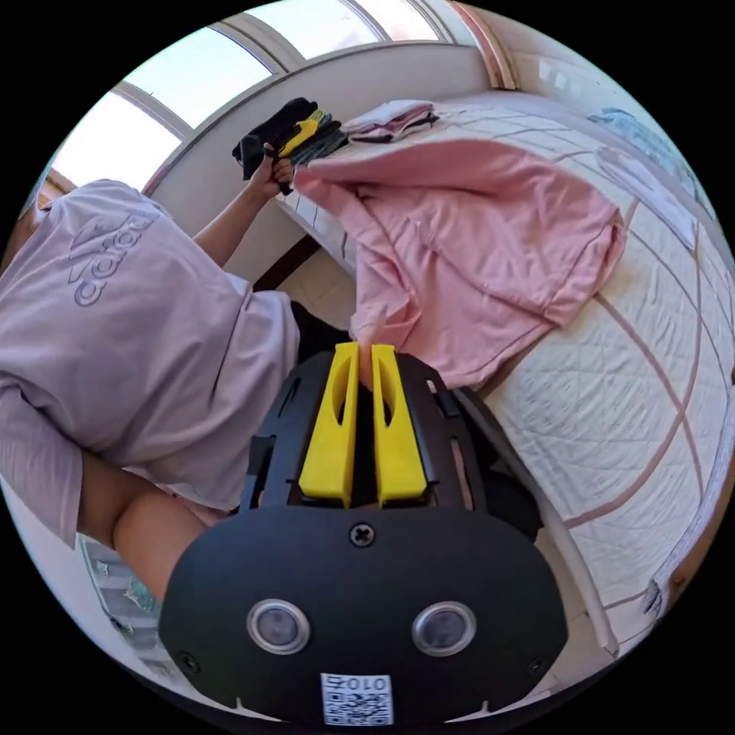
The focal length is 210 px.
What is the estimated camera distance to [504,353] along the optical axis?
0.202 m

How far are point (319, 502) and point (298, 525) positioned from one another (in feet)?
0.050

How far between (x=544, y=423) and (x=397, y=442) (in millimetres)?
213

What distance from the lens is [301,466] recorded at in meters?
0.065

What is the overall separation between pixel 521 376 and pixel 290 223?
1.721 meters

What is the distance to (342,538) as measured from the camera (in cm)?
4.3

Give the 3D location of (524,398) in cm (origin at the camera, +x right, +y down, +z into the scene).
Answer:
(17.3, 3.3, 19.9)

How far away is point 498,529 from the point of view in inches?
1.65

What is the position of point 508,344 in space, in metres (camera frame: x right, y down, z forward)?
(0.150, -0.026, 0.200)

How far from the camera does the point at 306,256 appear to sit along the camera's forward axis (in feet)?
5.227

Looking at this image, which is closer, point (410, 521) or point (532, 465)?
point (410, 521)

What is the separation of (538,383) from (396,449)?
0.677 ft

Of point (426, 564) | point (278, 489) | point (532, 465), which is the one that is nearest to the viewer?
point (426, 564)

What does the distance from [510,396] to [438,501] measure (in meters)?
0.211

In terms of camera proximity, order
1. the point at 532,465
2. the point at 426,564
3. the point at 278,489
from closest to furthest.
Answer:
the point at 426,564, the point at 278,489, the point at 532,465

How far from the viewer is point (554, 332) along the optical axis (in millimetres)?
177

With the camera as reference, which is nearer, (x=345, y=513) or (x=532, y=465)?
(x=345, y=513)

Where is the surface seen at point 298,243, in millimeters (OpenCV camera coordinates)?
(-538, -973, 1480)

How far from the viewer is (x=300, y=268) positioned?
5.269 ft

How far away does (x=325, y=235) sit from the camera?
0.510 m

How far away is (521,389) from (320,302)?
4.315 ft

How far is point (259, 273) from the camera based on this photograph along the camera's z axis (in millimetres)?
1509
